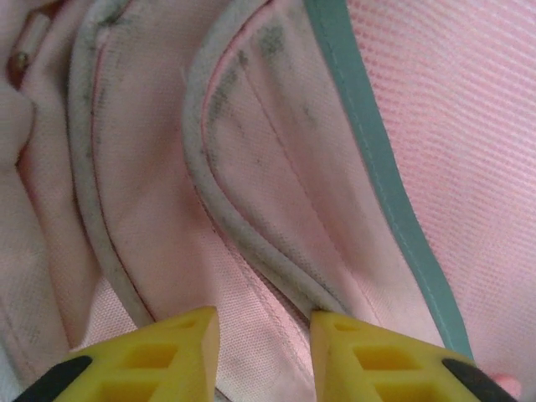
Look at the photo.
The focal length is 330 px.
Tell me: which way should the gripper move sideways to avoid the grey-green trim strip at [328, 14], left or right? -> left
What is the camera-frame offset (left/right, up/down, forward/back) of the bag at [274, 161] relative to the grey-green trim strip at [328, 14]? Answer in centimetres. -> 1.4 centimetres left, then 3.8 centimetres down, then 0.8 centimetres forward
